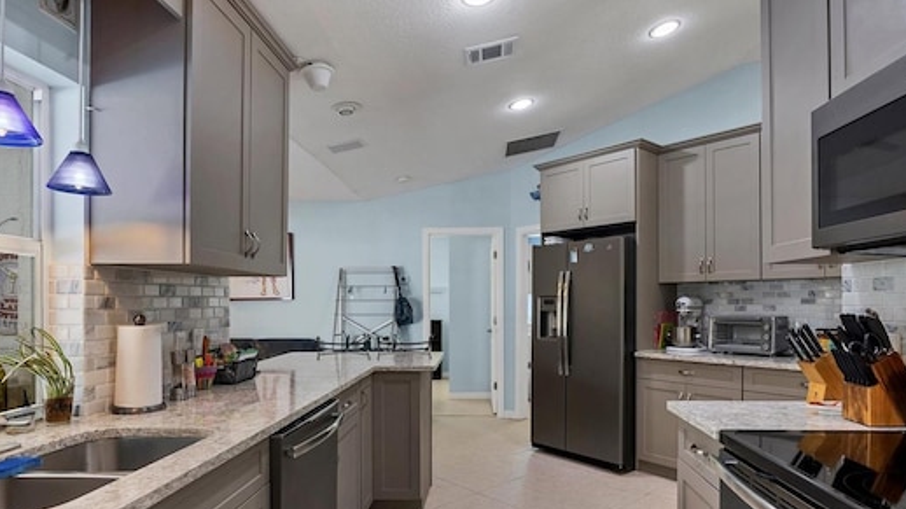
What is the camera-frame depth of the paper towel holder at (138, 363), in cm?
178.9
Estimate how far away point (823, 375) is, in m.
1.764
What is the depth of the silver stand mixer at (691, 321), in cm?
394.7
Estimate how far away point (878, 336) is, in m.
1.606
